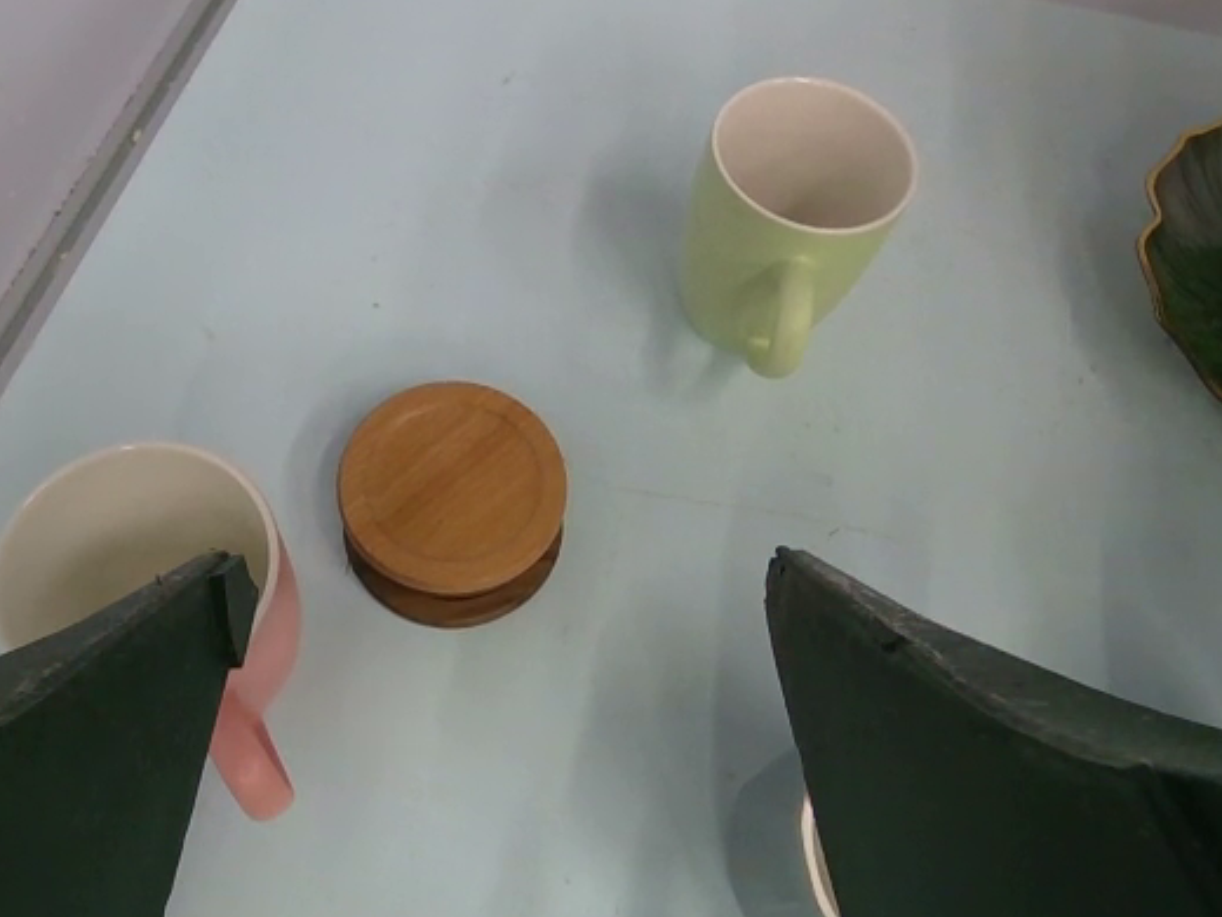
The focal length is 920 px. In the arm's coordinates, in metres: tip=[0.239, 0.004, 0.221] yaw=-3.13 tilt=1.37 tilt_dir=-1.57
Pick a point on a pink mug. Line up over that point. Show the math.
Pink mug: at (130, 511)
Spot straight below the gripper: (483, 792)
Gap right in the image ~ -0.115 m
Gap up in the image ~ 0.073 m
Image right, in the arm's axes = (cos(yaw), sin(yaw)) = (cos(-3.13), sin(-3.13)) = (-1.000, -0.012)
Image up, in the arm's axes = (-sin(yaw), cos(yaw)) = (0.012, -1.000)
Move = gap right * image right + gap up * image up = -0.115 * (-1.000, -0.012) + 0.073 * (0.012, -1.000) = (0.116, -0.072) m
Goal = tip + move = (0.239, 0.004) + (0.116, -0.072) = (0.355, -0.068) m
Length of the move = sqrt(0.116**2 + (-0.072)**2) = 0.137 m
Lined up to begin with (within 0.02 m)? 0.137 >= 0.02, so no
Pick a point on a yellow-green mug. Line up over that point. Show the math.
Yellow-green mug: at (802, 191)
Spot straight below the gripper: (483, 792)
Gap right in the image ~ 0.136 m
Gap up in the image ~ 0.239 m
Image right, in the arm's axes = (cos(yaw), sin(yaw)) = (cos(-3.13), sin(-3.13)) = (-1.000, -0.012)
Image up, in the arm's axes = (-sin(yaw), cos(yaw)) = (0.012, -1.000)
Move = gap right * image right + gap up * image up = 0.136 * (-1.000, -0.012) + 0.239 * (0.012, -1.000) = (-0.133, -0.241) m
Goal = tip + move = (0.239, 0.004) + (-0.133, -0.241) = (0.106, -0.237) m
Length of the move = sqrt((-0.133)**2 + (-0.241)**2) = 0.275 m
Lined up to begin with (within 0.02 m)? 0.275 >= 0.02, so no
